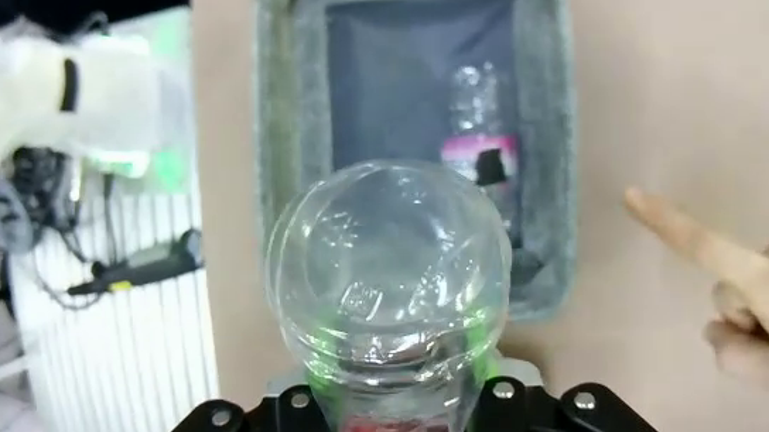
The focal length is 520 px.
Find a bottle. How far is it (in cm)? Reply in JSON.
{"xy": [478, 150], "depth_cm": 35.2}
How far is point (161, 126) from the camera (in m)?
0.609
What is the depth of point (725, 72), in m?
0.348
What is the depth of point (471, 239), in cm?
10.5
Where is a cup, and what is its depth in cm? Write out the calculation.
Position in the image: (390, 278)
Endpoints: (303, 366), (509, 278)
Apparent size = √((509 − 303)² + (366 − 278)²) = 224 px
Actual size ≈ 4.6 cm
Depth = focal length × actual size ÷ apparent size = 520 × 4.6 ÷ 224 = 10.7 cm
